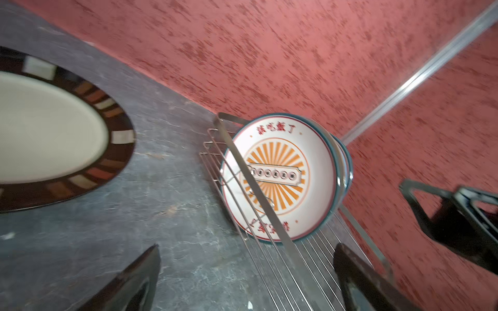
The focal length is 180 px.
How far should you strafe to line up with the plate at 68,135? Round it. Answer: 0.23 m to the left.
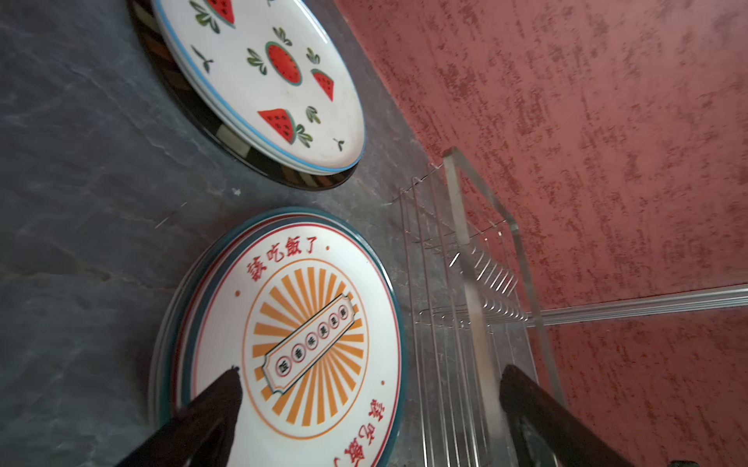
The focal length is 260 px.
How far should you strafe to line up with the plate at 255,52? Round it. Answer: 0.09 m to the left.
